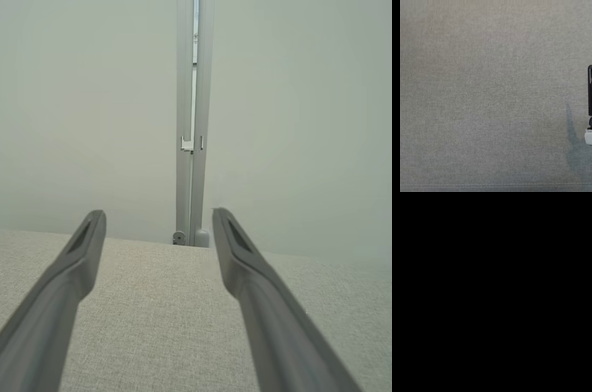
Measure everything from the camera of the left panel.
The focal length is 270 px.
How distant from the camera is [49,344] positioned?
59mm

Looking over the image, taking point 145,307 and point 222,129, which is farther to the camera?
point 222,129

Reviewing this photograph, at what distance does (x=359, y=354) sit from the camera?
0.893ft

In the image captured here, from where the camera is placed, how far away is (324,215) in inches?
28.22

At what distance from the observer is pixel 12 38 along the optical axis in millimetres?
595

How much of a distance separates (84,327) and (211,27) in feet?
2.033

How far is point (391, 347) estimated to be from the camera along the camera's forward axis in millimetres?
284

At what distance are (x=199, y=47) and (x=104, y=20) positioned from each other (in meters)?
0.225

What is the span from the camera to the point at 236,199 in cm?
72.3

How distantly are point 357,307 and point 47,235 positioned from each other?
468 mm

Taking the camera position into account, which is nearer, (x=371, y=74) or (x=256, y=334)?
(x=256, y=334)

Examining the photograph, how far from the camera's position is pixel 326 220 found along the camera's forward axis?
0.721 meters

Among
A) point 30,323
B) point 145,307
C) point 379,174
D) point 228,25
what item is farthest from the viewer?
point 379,174

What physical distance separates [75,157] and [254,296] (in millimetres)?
723

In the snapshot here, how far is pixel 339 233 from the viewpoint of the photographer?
28.72 inches

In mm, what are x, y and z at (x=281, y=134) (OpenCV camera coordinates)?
(193, -141, 661)

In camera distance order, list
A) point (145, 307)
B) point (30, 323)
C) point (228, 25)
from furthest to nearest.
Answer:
point (228, 25) > point (145, 307) > point (30, 323)

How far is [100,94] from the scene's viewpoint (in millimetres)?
640

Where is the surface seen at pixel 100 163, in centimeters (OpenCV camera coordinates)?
(-25.6, -8.8, 70.1)

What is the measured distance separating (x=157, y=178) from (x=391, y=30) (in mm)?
572

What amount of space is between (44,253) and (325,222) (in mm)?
644

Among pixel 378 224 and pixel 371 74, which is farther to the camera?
pixel 378 224

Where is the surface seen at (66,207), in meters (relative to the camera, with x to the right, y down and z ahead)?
(-0.382, 0.034, 0.751)
